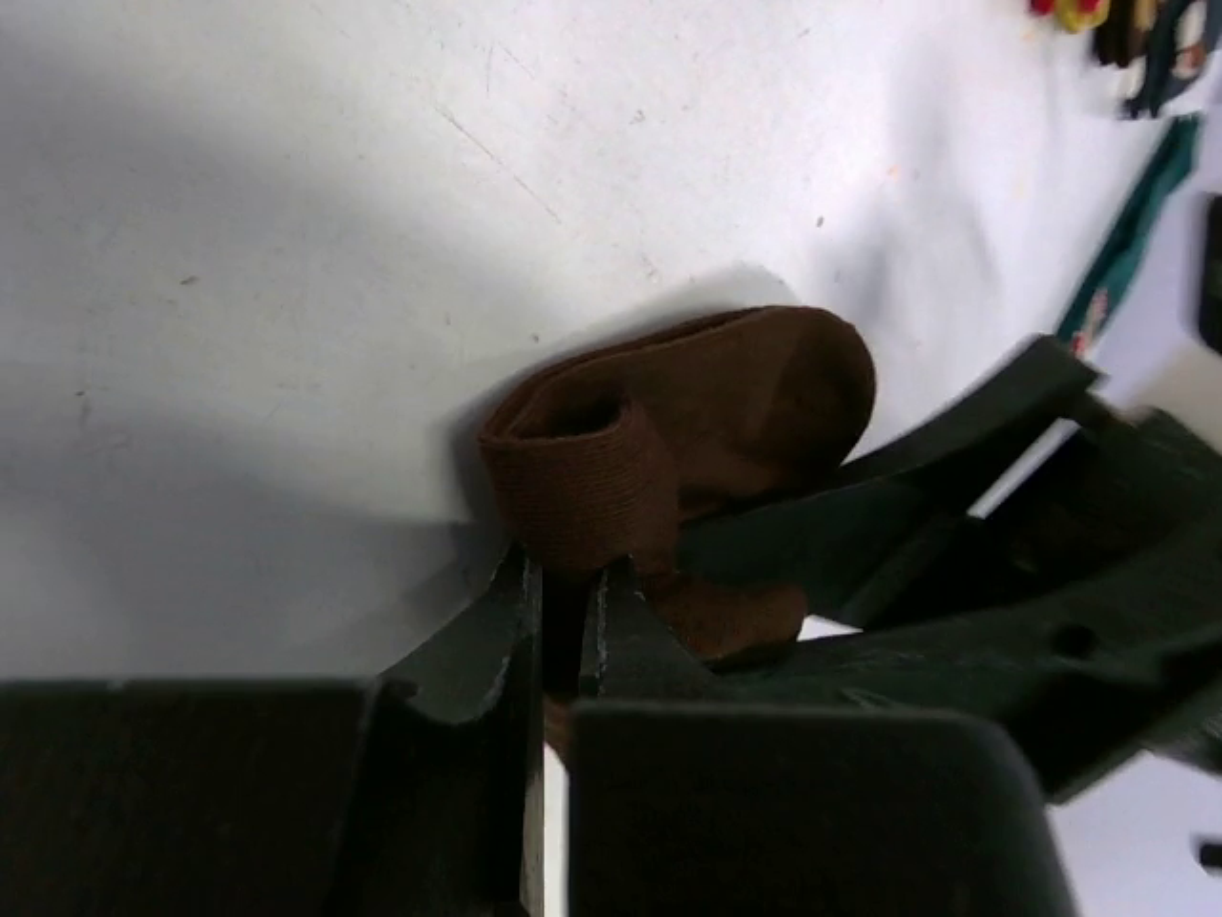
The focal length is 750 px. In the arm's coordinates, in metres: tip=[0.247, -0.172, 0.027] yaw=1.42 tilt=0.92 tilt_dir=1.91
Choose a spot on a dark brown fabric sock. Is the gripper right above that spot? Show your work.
Dark brown fabric sock: at (711, 415)
Spot straight below the gripper: (508, 514)
Gap right in the picture ≈ 0.045 m
Gap up in the picture ≈ 0.015 m
Picture right, in the arm's axes = (cos(yaw), sin(yaw)) = (cos(1.42), sin(1.42)) = (0.150, 0.989)
Picture up, in the arm's axes = (-sin(yaw), cos(yaw)) = (-0.989, 0.150)
Move = gap right × picture right + gap up × picture up = 0.045 × (0.150, 0.989) + 0.015 × (-0.989, 0.150) = (-0.008, 0.047) m
Target = tip + move = (0.247, -0.172) + (-0.008, 0.047) = (0.239, -0.125) m
Distance to move = √((-0.008)² + 0.047²) = 0.048 m
Lined up (within 0.02 m)? 0.048 ≥ 0.02, so no
